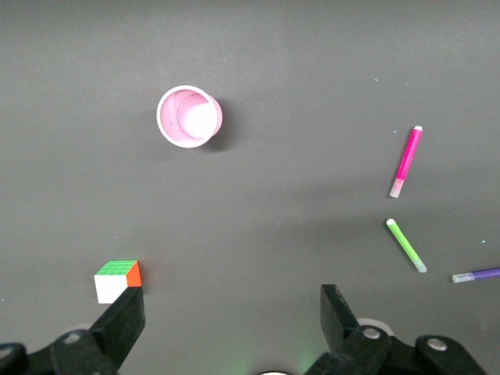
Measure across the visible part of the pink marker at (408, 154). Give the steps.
True size ≈ 13.4 cm
Opposite edges: (394, 197), (419, 126)
Size in the image = √((419 - 394)² + (197 - 126)²) = 75 px
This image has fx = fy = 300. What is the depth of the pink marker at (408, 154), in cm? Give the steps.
Depth = focal length · true size / size in the image = 300 · 13.4 / 75 = 53.6 cm
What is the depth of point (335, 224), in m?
0.583
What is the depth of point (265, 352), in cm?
65.7
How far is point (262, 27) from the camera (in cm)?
50.4
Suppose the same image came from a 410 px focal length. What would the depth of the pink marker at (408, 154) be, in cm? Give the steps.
Depth = focal length · true size / size in the image = 410 · 13.4 / 75 = 73.3 cm
